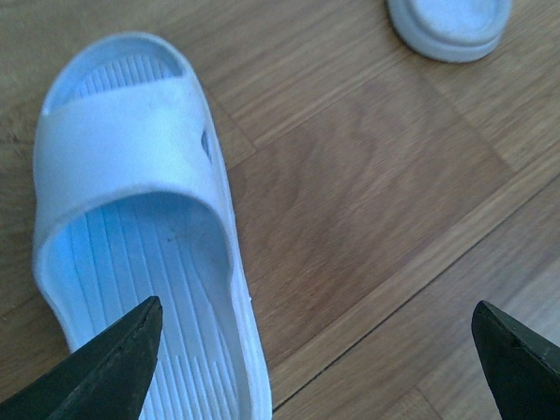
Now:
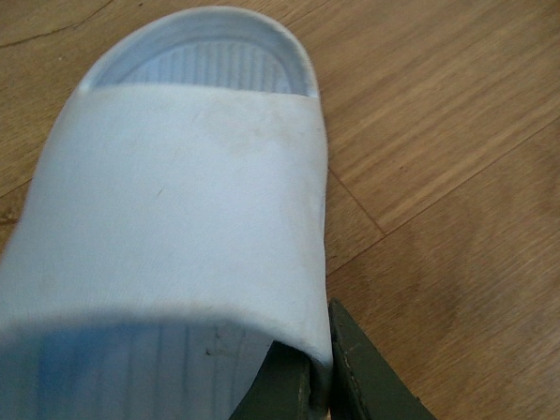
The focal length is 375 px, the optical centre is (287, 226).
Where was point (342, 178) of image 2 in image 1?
[233, 116]
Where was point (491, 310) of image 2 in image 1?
[319, 193]
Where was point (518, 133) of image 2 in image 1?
[342, 91]
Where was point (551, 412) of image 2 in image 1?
[346, 245]
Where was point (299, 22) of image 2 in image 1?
[205, 11]
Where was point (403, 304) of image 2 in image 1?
[267, 190]
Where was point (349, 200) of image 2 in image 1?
[236, 129]
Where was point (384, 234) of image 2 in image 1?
[257, 150]
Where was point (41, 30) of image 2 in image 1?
out of view
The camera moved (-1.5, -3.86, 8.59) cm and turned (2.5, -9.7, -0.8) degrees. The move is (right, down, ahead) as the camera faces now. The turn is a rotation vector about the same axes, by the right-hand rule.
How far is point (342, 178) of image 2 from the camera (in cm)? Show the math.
Match in image 1: (233, 116)
Lens distortion: small
Without the rotation = (233, 116) rotated by (-2.5, 9.7, 0.8) degrees = (299, 134)
Shift in y = 134 − 178 = -44 px
Pixels from centre = 134 − 226 = -92 px
Depth = (focal length × move down − pixels from centre × move ahead) ÷ shift = (375 × (-3.86) − (-92) × 8.59) ÷ (-44) = (-1447.5 − (-790.28)) ÷ (-44) = -657.22 ÷ (-44) = 14.9 cm
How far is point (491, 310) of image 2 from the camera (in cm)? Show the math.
Match in image 1: (319, 193)
Lens distortion: small
Without the rotation = (319, 193) rotated by (-2.5, 9.7, 0.8) degrees = (385, 210)
Shift in x = 385 − 491 = -106 px
Pixels from centre = 385 − 287 = 98 px
Depth = (focal length × move right − pixels from centre × move ahead) ÷ shift = (375 × (-1.5) − 98 × 8.59) ÷ (-106) = (-562.5 − 841.82) ÷ (-106) = -1404.32 ÷ (-106) = 13.2 cm
